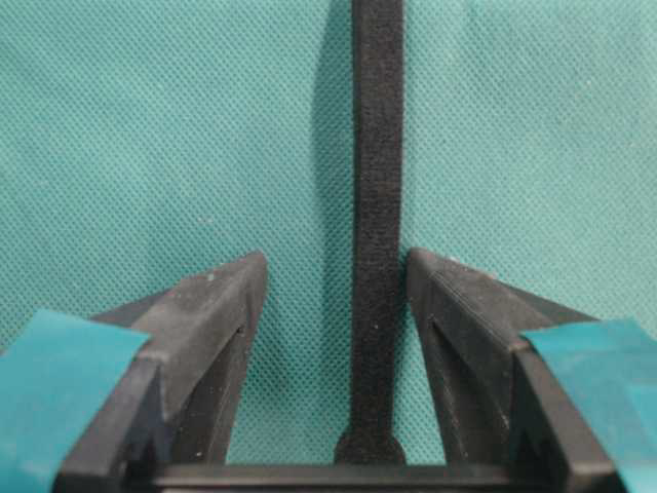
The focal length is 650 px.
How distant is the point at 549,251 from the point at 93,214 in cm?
10.6

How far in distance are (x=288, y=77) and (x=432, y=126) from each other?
0.040 meters

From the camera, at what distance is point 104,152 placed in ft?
0.497

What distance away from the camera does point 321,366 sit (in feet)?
0.501

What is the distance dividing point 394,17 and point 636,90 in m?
0.060

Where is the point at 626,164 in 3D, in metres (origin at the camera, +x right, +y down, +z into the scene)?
(0.071, -0.018, 0.150)

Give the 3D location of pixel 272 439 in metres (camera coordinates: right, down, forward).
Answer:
(-0.011, 0.049, 0.164)

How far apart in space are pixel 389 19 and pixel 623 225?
2.94 inches

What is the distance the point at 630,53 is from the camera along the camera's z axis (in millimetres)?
150

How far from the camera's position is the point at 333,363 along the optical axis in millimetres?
163

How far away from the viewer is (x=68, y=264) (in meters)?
0.152

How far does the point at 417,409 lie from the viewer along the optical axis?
0.167 m

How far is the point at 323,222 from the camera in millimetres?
152

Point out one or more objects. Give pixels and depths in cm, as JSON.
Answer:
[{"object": "thin black Velcro strap", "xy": [376, 225], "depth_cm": 16.3}]

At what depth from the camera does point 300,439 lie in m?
0.156
